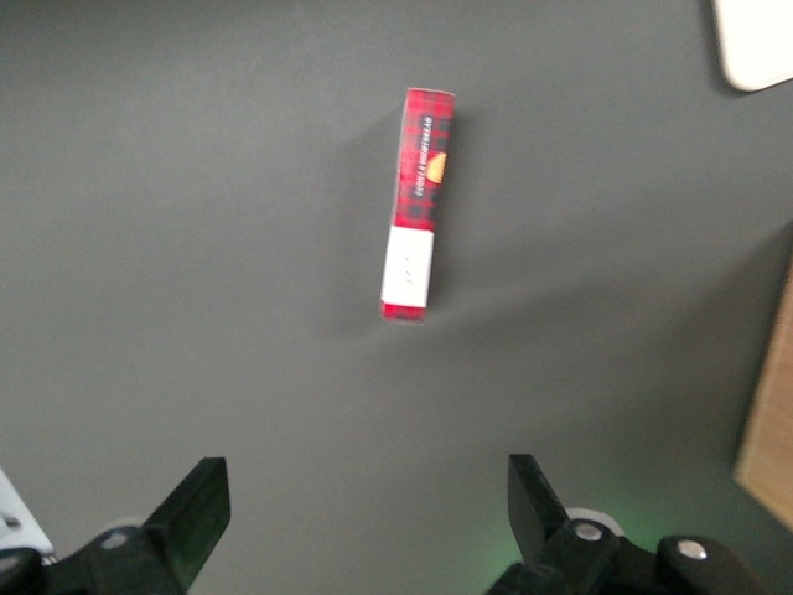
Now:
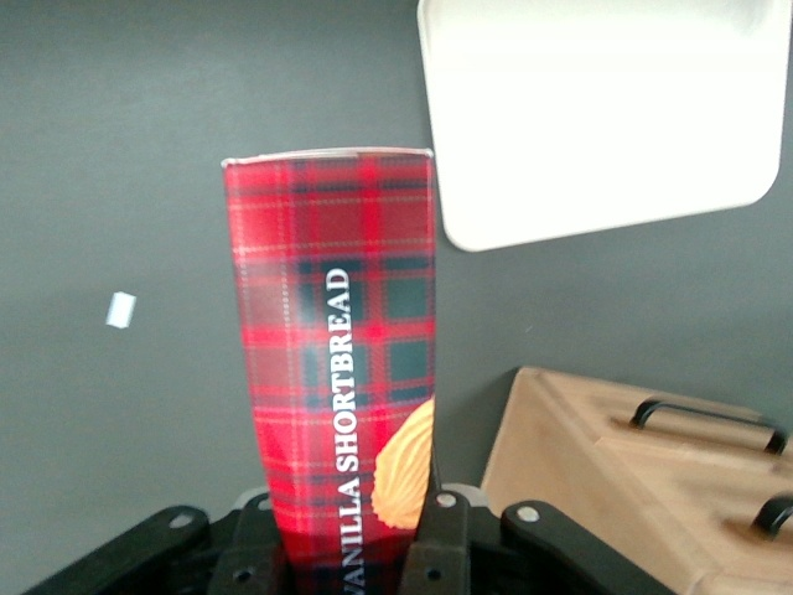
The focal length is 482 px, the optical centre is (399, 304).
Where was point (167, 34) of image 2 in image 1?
out of view
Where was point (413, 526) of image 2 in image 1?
moved
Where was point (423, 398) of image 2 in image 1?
moved
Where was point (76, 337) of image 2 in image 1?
[377, 240]
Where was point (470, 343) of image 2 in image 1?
[754, 191]
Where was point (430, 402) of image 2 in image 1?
moved
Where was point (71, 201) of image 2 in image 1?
[370, 105]
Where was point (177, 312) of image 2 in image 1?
[467, 201]
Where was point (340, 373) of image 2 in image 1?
moved
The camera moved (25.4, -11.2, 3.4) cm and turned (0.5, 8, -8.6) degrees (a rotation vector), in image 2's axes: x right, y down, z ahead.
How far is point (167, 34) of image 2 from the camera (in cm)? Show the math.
In image 1: out of view, so can't triangulate
Estimated depth ≈ 44.1 cm
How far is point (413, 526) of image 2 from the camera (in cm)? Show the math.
In image 1: it moved, so can't triangulate
Estimated depth ≈ 10.8 cm
